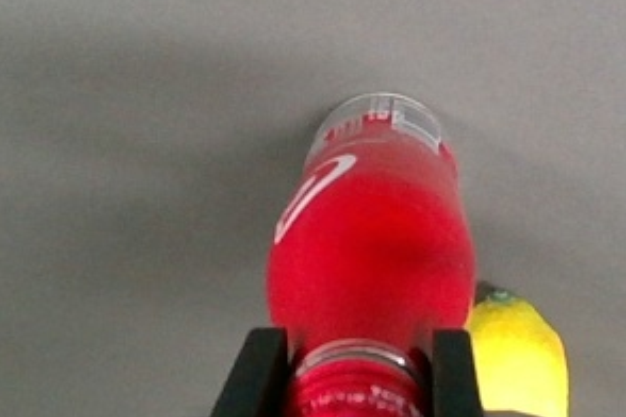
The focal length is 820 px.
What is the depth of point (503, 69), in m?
0.288
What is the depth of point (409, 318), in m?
0.156
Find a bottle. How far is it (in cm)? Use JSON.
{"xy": [373, 254], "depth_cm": 16.9}
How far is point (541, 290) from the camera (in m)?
0.305
